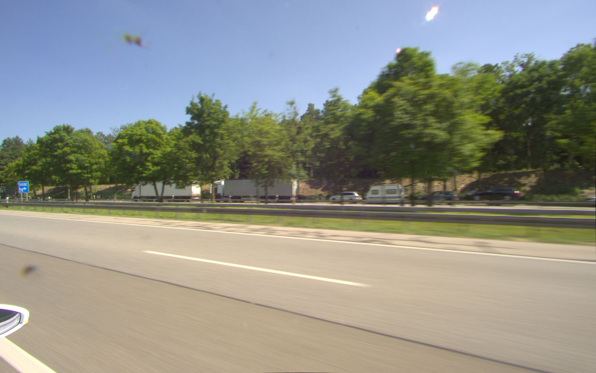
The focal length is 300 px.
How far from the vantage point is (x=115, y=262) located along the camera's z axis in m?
6.64

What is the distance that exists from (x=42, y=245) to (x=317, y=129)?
2183 centimetres

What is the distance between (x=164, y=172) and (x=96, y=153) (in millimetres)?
16886

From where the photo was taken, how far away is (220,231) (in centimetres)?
1221

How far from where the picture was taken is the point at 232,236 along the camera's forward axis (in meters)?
10.7

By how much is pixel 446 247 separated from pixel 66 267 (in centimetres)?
907

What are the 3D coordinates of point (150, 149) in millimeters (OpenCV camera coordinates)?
(-17725, -4949, 36430)

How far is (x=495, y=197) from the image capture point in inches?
1323

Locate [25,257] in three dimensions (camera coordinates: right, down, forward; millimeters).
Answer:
(-6417, 1477, 7167)

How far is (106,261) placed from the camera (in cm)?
679

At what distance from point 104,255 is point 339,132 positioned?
19.4m

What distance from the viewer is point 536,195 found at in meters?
41.8

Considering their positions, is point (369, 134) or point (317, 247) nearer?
point (317, 247)

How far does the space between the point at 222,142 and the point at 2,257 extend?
1023 inches

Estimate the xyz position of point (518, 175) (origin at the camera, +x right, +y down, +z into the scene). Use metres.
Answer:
(35.06, -2.57, 48.52)

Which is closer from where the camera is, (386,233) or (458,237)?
(458,237)

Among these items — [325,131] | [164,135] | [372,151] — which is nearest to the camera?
[372,151]

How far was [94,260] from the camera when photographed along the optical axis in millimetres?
6925

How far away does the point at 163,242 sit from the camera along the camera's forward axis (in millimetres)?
9441

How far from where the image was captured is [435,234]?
423 inches

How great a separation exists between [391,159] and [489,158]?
27393 millimetres

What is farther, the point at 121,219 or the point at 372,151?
the point at 372,151

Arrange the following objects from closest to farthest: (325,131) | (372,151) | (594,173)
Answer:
1. (372,151)
2. (325,131)
3. (594,173)
